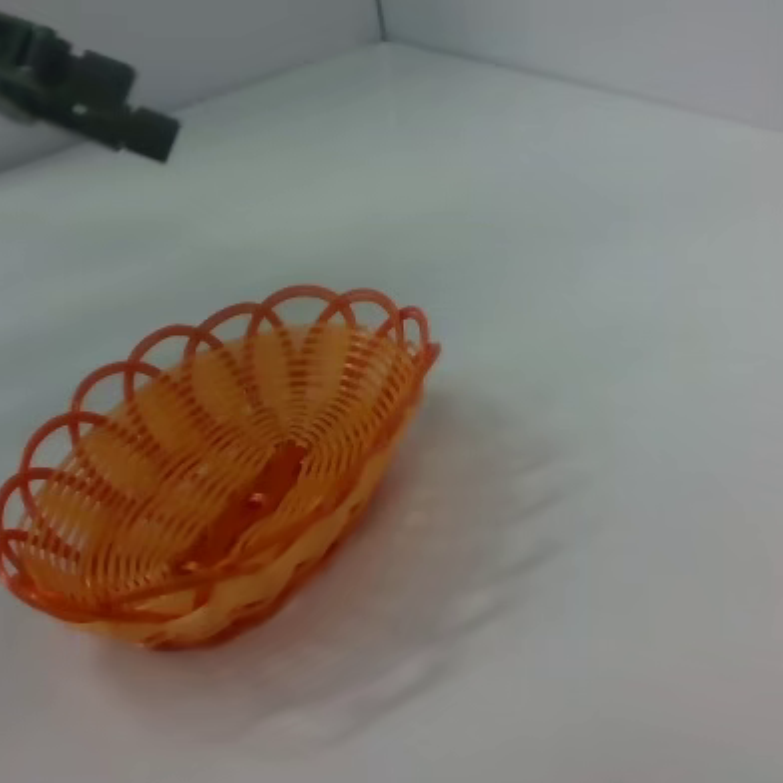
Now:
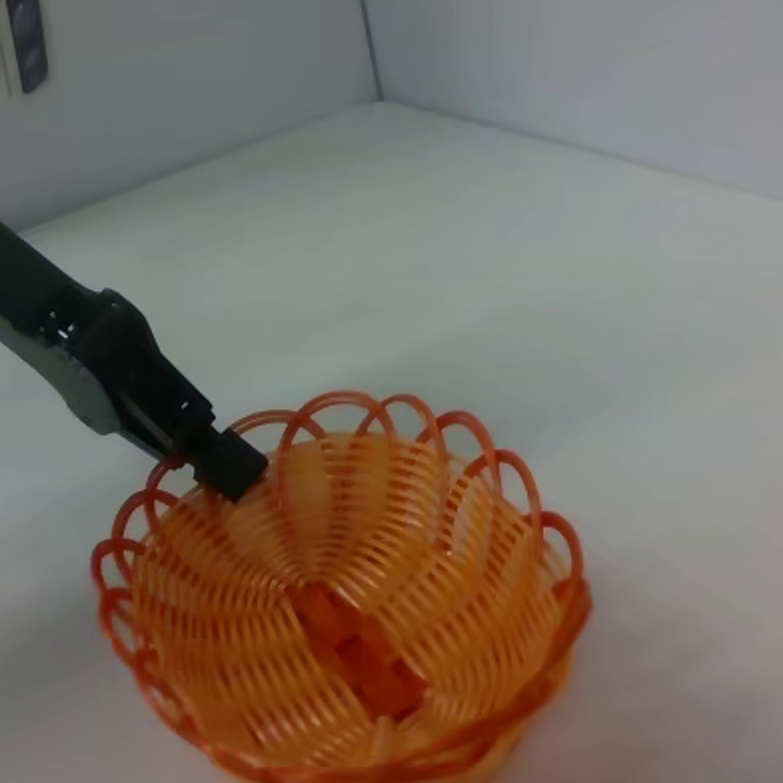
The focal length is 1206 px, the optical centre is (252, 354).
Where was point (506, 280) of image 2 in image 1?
[507, 206]
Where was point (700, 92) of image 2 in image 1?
[700, 25]
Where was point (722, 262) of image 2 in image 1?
[718, 188]
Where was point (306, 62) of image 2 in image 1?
[310, 1]
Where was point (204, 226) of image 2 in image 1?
[209, 158]
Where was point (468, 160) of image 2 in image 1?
[470, 96]
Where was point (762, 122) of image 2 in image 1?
[760, 54]
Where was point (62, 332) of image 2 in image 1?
moved
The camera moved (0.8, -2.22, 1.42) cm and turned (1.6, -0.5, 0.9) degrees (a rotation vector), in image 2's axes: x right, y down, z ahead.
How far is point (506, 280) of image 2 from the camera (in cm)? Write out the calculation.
Match in image 1: (507, 206)
Lens distortion: small
Without the rotation = (507, 206) rotated by (-1.6, 0.5, -0.9) degrees = (515, 236)
Parallax in y = 236 - 280 = -44 px
Pixels from centre = 236 - 354 = -118 px
Depth = (focal length * move down - pixels from centre * move ahead) / parallax = (1206 * (-2.22) - (-118) * 1.42) / (-44) = (-2677.32 - (-167.56)) / (-44) = -2509.76 / (-44) = 57.0 cm
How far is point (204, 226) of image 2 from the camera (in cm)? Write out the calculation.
Match in image 1: (209, 158)
Lens distortion: small
Without the rotation = (209, 158) rotated by (-1.6, 0.5, -0.9) degrees = (217, 193)
Parallax in y = 193 - 226 = -33 px
Pixels from centre = 193 - 354 = -161 px
Depth = (focal length * move down - pixels from centre * move ahead) / parallax = (1206 * (-2.22) - (-161) * 1.42) / (-33) = (-2677.32 - (-228.62)) / (-33) = -2448.7 / (-33) = 74.2 cm
